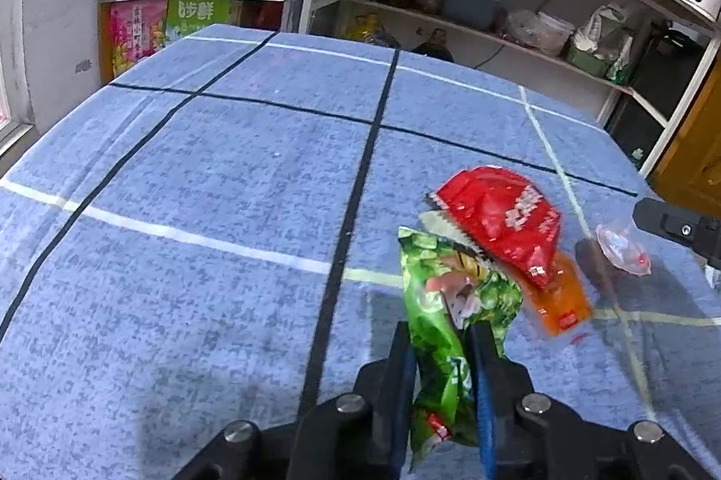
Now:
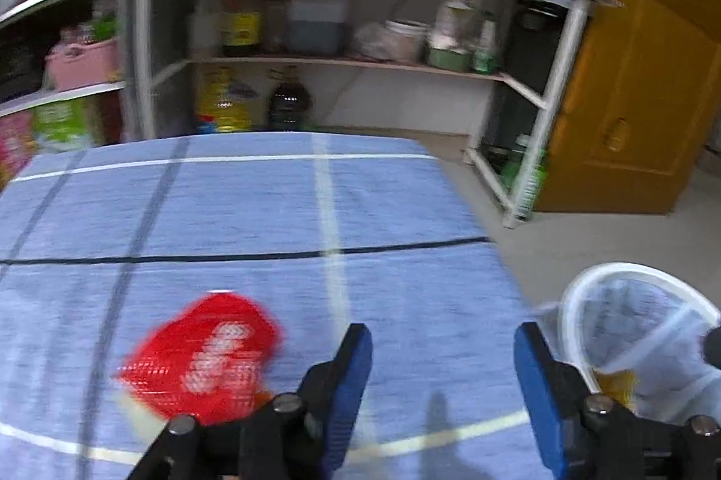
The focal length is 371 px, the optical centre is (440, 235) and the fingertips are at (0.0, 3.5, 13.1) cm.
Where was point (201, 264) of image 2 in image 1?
[451, 147]
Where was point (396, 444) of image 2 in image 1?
[637, 313]
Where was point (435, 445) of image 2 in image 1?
[664, 322]
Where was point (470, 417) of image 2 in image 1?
[679, 312]
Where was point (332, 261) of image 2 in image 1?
[564, 179]
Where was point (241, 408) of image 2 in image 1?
[549, 253]
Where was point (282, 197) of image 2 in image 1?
[508, 122]
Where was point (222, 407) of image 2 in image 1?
[535, 244]
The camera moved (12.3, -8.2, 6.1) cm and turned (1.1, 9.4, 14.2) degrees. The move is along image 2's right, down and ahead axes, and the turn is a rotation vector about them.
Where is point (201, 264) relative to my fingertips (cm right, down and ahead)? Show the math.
Same point in image 1: (451, 147)
Lens distortion: too large to triangulate
Depth by eye ≈ 23.2 cm
Right of the camera ≈ -17.6 cm
Down from the camera ≈ 2.1 cm
Offset = (right, down, depth) - fingertips = (-17.6, 2.1, 23.2) - (0.0, 3.5, 13.1) = (-17.6, -1.4, 10.1) cm
Would closing now pinch that exact spot? no
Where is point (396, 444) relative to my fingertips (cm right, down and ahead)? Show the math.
Same point in image 1: (637, 313)
Lens distortion: too large to triangulate
Depth by eye ≈ 17.0 cm
Right of the camera ≈ -2.3 cm
Down from the camera ≈ 10.9 cm
Offset = (right, down, depth) - fingertips = (-2.3, 10.9, 17.0) - (0.0, 3.5, 13.1) = (-2.3, 7.4, 3.9) cm
Would closing now pinch that exact spot? no
